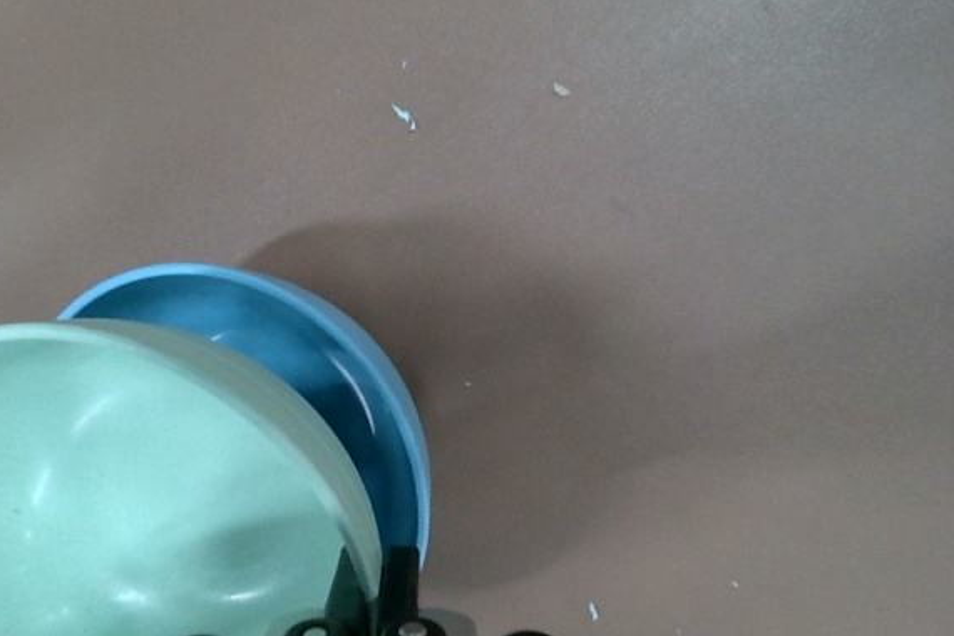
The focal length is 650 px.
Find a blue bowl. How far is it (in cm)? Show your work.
Pixel: (290, 330)
Edges: (138, 269), (430, 477)
Apparent size = sqrt((430 - 138)^2 + (477 - 269)^2) = 359 px
True size ≈ 11.3 cm
Depth = focal length * true size / apparent size = 650 * 11.3 / 359 = 20.5 cm
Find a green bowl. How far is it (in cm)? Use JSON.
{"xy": [111, 489], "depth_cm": 20.4}
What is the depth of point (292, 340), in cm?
22.5
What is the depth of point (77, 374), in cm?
17.9
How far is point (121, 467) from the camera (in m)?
0.203
